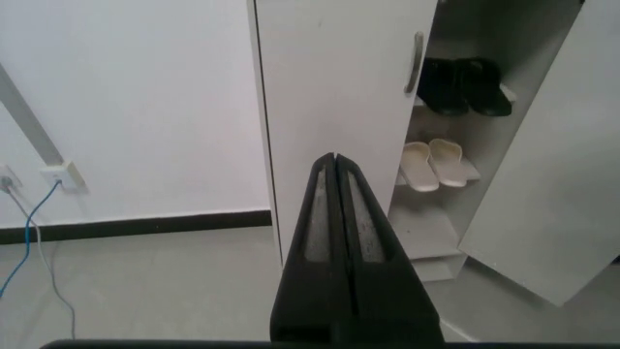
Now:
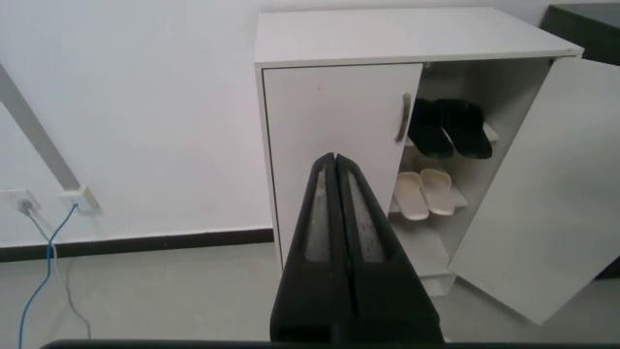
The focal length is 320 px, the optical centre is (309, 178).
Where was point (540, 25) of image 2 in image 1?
out of view
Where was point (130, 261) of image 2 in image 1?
[119, 245]
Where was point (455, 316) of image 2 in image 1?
[465, 301]
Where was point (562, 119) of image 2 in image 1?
[593, 66]
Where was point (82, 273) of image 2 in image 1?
[68, 258]
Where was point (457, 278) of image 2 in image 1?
[468, 259]
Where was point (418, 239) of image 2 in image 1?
[424, 219]
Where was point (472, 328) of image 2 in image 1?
[483, 313]
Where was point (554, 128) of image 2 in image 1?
[583, 78]
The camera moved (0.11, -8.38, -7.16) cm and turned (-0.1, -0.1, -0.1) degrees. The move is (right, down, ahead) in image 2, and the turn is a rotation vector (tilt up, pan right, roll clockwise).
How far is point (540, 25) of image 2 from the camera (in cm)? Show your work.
In image 1: out of view, so can't triangulate
Depth by eye ≈ 85.9 cm
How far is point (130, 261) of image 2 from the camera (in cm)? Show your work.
In image 1: (119, 245)
Lens distortion: small
With the camera's turn undone = (119, 245) rotated by (0.1, 0.1, 0.1) degrees = (120, 244)
Parallax in y = 244 - 261 = -17 px
Pixels from centre = 244 - 178 = 66 px
Depth = (focal length * move down - pixels from centre * move ahead) / parallax = (320 * (-8.38) - 66 * (-7.16)) / (-17) = (-2681.6 - (-472.56)) / (-17) = -2209.04 / (-17) = 129.9 cm
